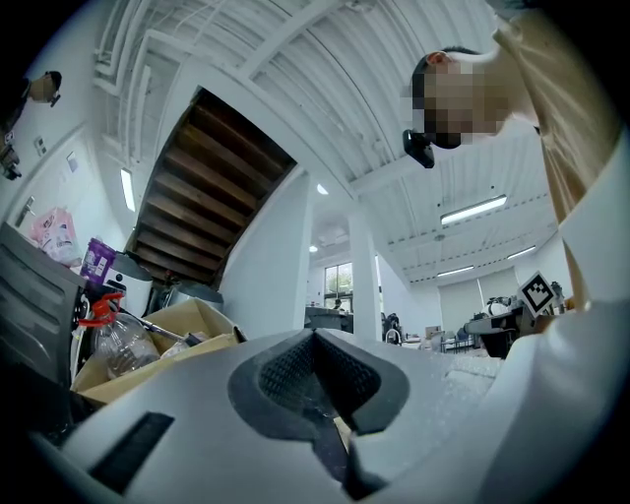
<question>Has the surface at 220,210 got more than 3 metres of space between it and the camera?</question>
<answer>No.</answer>
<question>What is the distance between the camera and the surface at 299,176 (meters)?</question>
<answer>It's 1.70 metres away.</answer>
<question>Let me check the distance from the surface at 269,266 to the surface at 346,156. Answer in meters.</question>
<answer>1.51 metres</answer>
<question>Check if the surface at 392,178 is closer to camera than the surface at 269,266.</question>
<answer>No.</answer>
